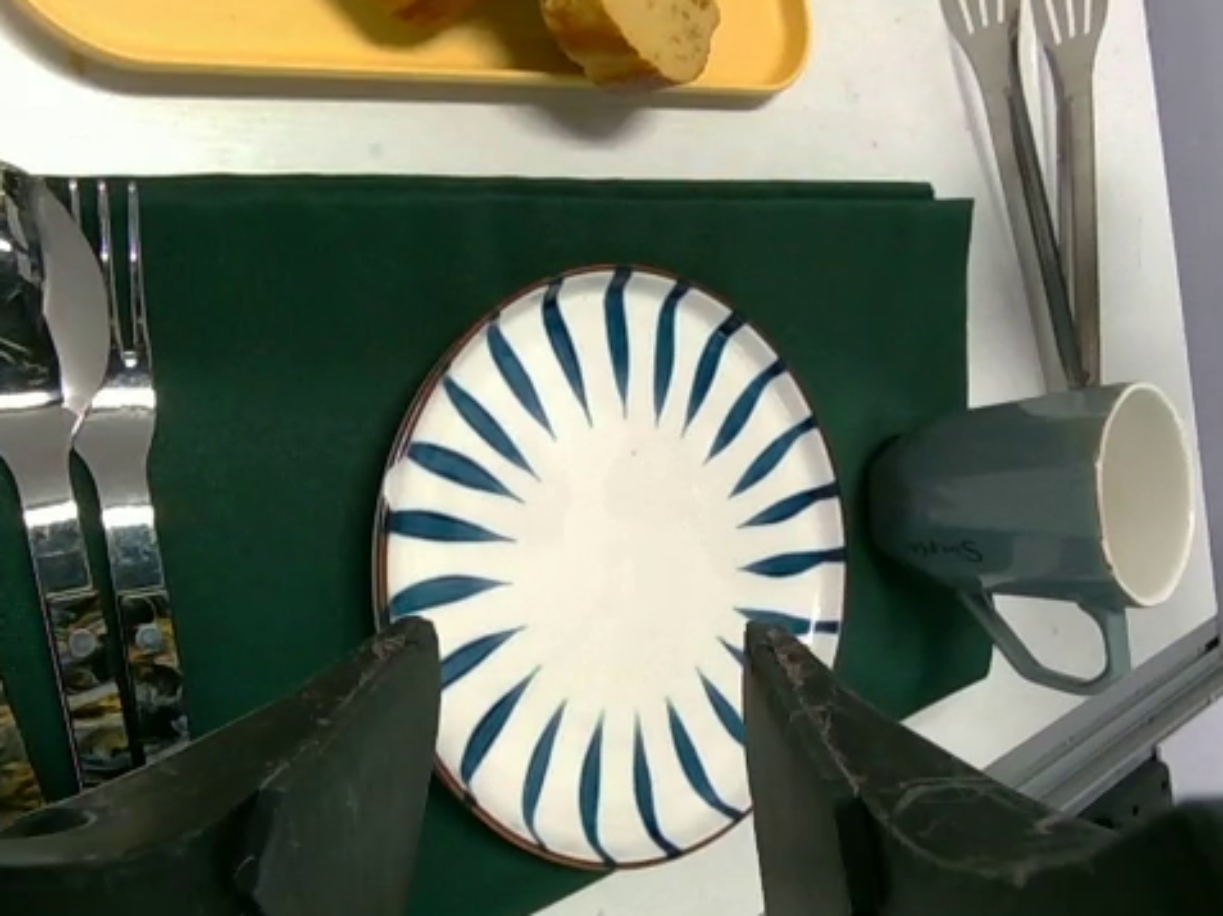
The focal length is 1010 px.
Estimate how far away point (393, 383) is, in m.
0.296
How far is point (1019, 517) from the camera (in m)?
0.376
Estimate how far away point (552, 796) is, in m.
0.327
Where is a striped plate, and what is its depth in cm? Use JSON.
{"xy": [616, 558], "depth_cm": 34.9}
